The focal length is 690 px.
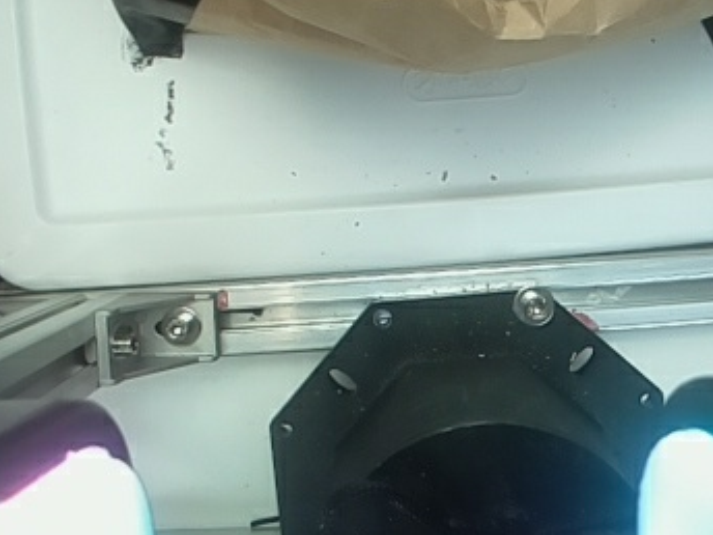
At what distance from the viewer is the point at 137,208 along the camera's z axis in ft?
0.94

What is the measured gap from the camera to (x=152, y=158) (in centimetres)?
28.6

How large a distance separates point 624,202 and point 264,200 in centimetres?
15.0

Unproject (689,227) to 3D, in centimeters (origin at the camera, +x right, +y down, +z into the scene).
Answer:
(13.8, -1.6, 27.8)

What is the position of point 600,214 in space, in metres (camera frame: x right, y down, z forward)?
(0.101, -0.021, 0.280)

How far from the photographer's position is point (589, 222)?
0.919 ft

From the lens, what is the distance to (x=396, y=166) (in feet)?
0.93

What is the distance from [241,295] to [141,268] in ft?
0.14

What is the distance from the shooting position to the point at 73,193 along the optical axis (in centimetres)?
28.8

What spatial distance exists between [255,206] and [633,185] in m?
0.16

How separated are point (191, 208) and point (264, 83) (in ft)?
0.20

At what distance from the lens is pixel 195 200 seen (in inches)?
11.26

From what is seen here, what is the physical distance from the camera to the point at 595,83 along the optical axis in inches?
10.96

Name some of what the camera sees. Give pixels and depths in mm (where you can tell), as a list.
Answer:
- black round mount [467,424]
- white plastic tray [467,162]: 281 mm

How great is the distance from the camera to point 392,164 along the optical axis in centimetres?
28.3
